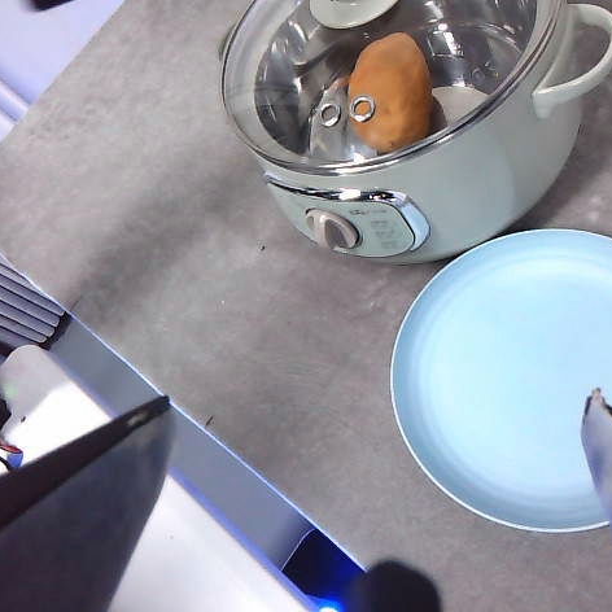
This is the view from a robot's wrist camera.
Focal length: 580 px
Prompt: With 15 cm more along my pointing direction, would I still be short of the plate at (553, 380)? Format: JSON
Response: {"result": true}

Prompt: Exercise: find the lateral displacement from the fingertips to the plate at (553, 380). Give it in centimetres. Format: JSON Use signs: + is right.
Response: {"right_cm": 11.5}

